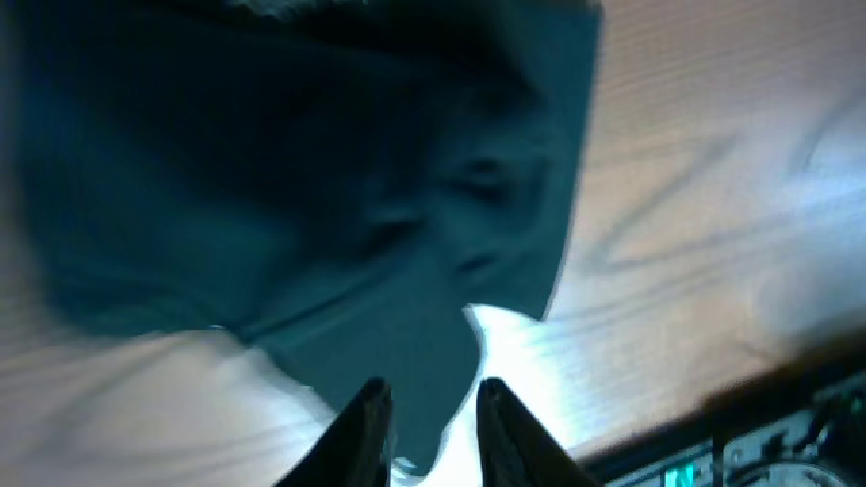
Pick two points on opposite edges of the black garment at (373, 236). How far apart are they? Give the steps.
Actual size ≈ 25.3 cm
Edge pixels: (31, 236), (566, 236)
Apparent size = 566 - 31 = 535 px
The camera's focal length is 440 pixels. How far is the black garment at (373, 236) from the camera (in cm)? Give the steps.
Distance from the camera = focal length × actual size / apparent size = 440 × 25.3 / 535 = 20.8 cm
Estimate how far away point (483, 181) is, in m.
0.221
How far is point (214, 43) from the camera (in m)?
0.176
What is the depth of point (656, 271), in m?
0.269
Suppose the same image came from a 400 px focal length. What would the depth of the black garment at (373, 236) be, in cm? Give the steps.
Distance from the camera = focal length × actual size / apparent size = 400 × 25.3 / 535 = 18.9 cm
